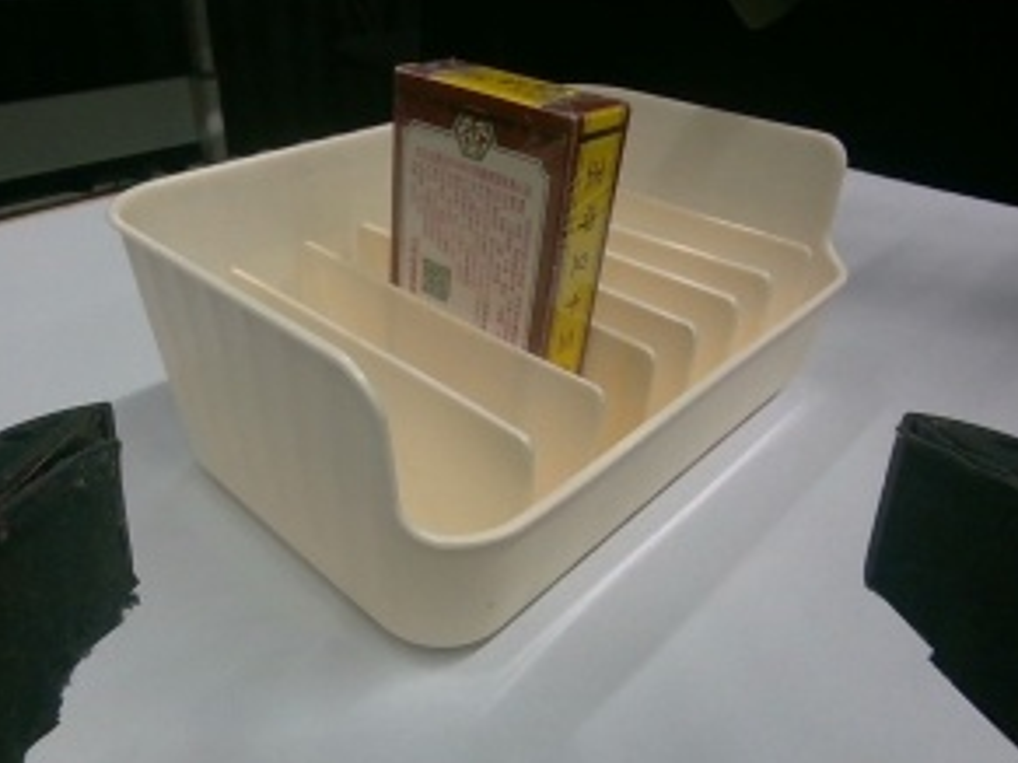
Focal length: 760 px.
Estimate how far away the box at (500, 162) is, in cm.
20.8
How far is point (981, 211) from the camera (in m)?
0.482
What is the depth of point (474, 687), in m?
0.194
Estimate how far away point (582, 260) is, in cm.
20.2
